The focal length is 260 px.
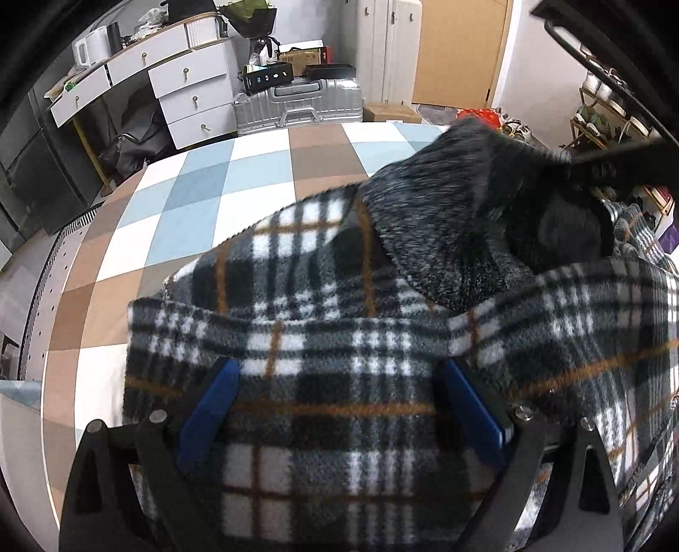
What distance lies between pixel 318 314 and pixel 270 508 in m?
0.095

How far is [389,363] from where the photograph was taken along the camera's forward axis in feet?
0.358

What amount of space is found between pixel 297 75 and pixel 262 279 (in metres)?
0.936

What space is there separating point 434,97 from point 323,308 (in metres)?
1.785

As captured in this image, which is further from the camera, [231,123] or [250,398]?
[231,123]

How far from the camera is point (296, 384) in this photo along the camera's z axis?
0.348 feet

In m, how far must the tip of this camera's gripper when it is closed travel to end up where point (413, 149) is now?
0.229

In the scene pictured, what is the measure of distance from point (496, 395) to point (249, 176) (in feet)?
0.797

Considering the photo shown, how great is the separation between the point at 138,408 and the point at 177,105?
3.727 ft

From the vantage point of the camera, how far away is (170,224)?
0.609 ft

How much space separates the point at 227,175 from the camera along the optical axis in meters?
0.217

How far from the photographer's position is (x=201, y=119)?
776 mm

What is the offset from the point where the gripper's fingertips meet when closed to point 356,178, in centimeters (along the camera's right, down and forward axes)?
(1.5, -13.0, 7.9)

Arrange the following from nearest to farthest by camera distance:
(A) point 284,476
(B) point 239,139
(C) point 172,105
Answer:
(A) point 284,476
(B) point 239,139
(C) point 172,105

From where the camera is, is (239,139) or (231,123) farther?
(231,123)

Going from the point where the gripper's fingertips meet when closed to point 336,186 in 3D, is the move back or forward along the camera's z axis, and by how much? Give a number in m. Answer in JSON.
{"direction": "forward", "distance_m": 0.073}

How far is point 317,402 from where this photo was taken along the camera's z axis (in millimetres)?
102

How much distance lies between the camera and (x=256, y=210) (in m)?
0.189

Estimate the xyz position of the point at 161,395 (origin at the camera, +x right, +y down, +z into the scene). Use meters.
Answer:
(-0.085, 0.051, 0.096)

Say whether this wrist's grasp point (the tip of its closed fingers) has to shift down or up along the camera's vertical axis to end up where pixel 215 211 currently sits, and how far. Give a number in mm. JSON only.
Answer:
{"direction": "up", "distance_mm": 99}

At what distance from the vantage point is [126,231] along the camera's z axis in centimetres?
18.5

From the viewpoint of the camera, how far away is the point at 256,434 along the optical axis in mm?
94

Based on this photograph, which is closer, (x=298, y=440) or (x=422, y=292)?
(x=298, y=440)

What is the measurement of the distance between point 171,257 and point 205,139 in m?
1.013

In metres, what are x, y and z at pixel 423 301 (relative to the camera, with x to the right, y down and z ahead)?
(0.043, 0.006, 0.127)

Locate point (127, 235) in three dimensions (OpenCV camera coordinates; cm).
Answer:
(-20.0, -5.2, 18.3)

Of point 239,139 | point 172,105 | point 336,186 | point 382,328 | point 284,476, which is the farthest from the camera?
point 172,105
